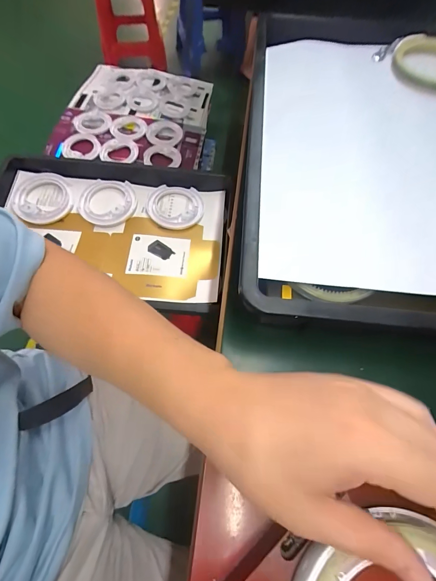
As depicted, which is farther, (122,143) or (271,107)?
(122,143)

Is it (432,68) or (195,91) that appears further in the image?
(195,91)

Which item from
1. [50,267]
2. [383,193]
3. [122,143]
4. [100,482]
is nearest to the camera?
[50,267]

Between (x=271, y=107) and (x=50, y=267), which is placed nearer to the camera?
(x=50, y=267)

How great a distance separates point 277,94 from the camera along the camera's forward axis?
0.498m

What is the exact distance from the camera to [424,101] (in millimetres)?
497

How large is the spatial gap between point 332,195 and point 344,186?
3.1 cm

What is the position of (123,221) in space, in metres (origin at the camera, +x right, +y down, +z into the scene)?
(-0.218, -0.159, 0.691)

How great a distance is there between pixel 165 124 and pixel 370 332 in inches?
44.87

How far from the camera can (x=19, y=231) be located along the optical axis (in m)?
0.262

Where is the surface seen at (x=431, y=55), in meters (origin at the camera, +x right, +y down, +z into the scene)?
(0.335, -0.369, 0.471)

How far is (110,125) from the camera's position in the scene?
1.136 meters

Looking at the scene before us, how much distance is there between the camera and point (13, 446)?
12.76 inches

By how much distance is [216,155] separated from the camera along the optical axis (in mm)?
1532

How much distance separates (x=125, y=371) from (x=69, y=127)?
122.8cm

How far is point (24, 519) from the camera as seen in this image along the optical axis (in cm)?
31.4

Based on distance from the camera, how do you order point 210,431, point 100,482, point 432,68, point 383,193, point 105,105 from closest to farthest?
1. point 210,431
2. point 100,482
3. point 432,68
4. point 383,193
5. point 105,105

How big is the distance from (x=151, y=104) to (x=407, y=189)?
1069mm

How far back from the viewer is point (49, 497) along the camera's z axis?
345 mm

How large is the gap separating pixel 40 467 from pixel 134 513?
22.6cm

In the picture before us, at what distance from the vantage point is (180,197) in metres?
0.746

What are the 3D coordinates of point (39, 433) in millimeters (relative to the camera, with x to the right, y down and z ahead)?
(-220, 176, 370)

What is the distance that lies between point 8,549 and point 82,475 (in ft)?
0.308
